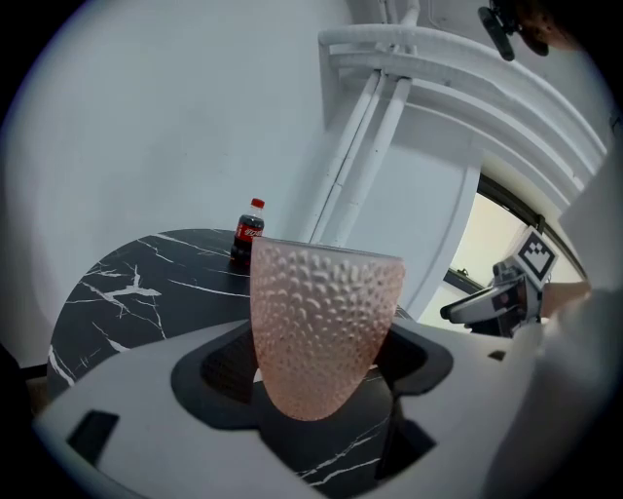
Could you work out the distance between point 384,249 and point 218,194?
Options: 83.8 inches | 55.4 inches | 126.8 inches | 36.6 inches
36.6 inches

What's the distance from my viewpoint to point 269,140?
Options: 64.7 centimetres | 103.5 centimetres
64.7 centimetres

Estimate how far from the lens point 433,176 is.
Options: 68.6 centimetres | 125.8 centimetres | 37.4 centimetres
68.6 centimetres

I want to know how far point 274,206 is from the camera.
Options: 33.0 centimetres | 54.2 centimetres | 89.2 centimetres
89.2 centimetres

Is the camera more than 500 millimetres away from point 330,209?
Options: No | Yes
Yes

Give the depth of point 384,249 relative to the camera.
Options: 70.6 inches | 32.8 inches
32.8 inches

